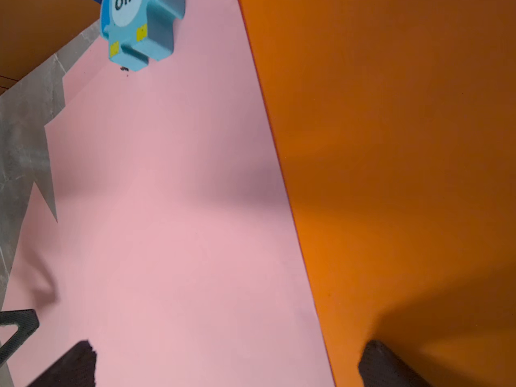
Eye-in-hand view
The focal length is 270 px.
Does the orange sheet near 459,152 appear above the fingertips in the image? yes
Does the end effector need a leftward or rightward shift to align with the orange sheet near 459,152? right
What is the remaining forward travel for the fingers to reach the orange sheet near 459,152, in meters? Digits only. 0.021
